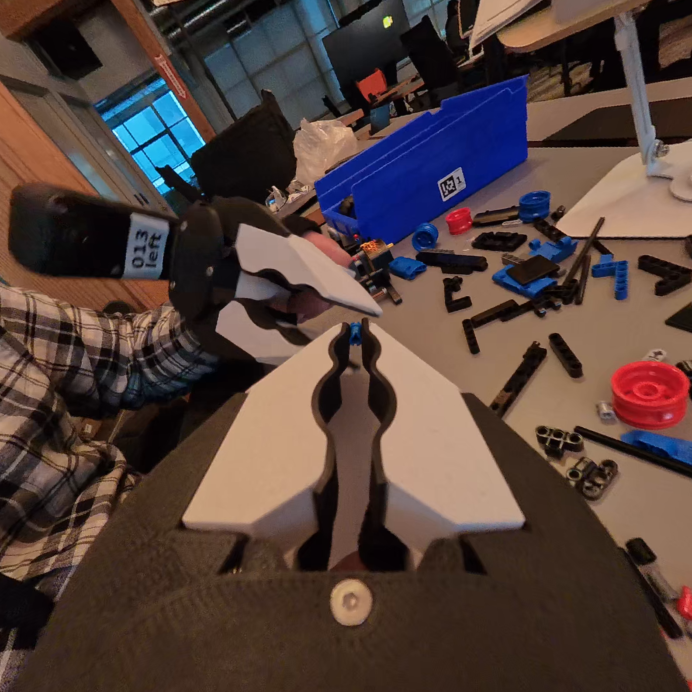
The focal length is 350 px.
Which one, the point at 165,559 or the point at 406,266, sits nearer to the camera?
the point at 165,559

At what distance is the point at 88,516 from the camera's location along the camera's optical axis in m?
0.263

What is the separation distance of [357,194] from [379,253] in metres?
0.118

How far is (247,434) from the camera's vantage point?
0.266 feet

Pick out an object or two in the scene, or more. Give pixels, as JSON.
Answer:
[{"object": "blue pin", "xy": [354, 333]}]

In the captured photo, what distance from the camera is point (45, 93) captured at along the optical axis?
3.992m

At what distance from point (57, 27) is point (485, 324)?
6504 millimetres

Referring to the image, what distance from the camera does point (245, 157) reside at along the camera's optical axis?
3.743 ft

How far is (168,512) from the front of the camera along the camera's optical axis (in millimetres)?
65

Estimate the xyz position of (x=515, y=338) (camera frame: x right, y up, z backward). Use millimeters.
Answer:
(131, 5, -267)

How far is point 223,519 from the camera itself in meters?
0.064

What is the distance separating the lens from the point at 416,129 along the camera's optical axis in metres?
0.648

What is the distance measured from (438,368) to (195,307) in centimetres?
18.5

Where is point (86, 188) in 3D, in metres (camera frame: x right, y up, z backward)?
(-0.503, 0.306, -0.717)

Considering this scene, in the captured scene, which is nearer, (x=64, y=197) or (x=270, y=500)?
(x=270, y=500)

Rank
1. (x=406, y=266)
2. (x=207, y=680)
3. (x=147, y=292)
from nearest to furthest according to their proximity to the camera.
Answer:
1. (x=207, y=680)
2. (x=406, y=266)
3. (x=147, y=292)

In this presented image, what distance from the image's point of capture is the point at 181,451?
0.077 meters

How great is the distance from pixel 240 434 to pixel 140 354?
0.409 meters
